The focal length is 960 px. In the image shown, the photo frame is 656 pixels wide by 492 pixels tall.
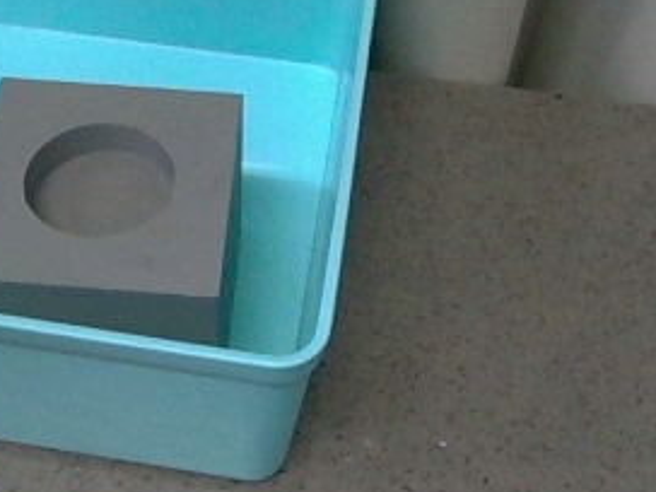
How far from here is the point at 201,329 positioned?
1.004 feet

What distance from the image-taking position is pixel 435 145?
17.84 inches

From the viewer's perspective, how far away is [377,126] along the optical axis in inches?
18.03

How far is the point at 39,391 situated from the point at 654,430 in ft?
0.74

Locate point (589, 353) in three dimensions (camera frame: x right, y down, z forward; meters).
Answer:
(0.104, 0.042, 0.390)

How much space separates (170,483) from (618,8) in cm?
31.0

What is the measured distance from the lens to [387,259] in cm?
40.9

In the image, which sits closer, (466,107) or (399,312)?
(399,312)

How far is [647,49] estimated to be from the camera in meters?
0.47

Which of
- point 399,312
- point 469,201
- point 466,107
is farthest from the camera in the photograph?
point 466,107

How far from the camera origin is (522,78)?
0.51 m

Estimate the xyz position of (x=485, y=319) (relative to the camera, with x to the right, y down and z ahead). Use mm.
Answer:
(64, 30, 395)

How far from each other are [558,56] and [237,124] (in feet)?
0.78

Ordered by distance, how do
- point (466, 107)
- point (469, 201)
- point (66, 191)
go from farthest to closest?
point (466, 107) > point (469, 201) > point (66, 191)

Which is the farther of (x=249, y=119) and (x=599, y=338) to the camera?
(x=249, y=119)

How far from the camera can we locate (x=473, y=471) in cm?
35.4

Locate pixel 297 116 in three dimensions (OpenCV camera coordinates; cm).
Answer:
(-1.5, -6.2, 45.6)

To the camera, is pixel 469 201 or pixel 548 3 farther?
pixel 548 3

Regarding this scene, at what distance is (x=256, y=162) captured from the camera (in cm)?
43.6

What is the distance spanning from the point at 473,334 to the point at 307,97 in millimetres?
147

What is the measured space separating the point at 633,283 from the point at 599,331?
32mm

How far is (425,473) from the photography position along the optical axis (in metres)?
0.35

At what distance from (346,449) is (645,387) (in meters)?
0.12
